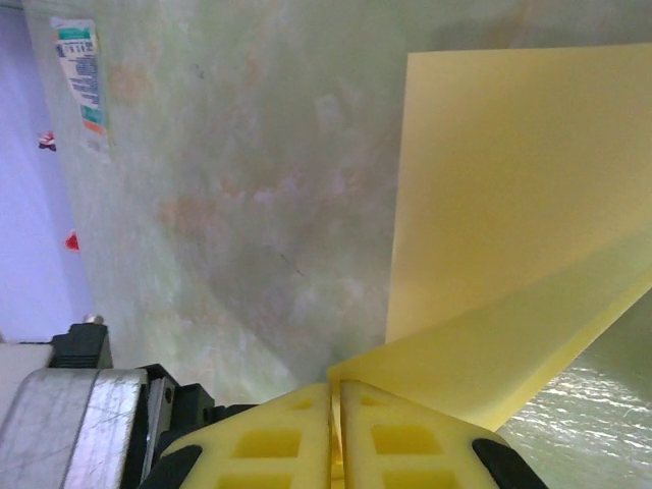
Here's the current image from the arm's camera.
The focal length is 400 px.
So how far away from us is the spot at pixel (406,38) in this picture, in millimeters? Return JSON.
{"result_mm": 117}

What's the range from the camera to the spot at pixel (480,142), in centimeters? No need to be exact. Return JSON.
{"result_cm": 10}

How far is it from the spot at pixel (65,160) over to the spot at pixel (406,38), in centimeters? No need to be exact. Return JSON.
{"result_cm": 59}

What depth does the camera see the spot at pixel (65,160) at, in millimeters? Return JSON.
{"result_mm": 555}

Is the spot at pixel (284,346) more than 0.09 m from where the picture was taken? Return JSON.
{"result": true}

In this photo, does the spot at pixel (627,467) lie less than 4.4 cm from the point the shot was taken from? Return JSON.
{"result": false}

